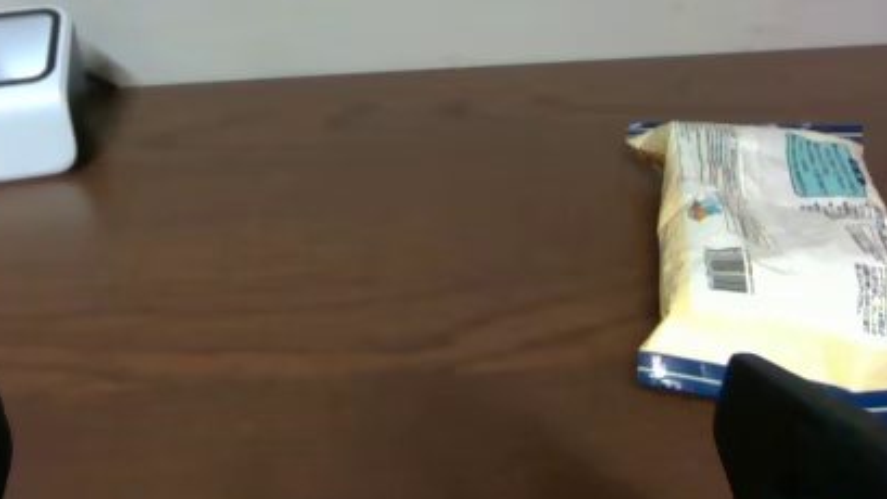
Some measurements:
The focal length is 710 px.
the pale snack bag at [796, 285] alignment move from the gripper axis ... Right by 19cm and down by 9cm.
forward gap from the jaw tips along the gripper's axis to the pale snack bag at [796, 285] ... 18cm.
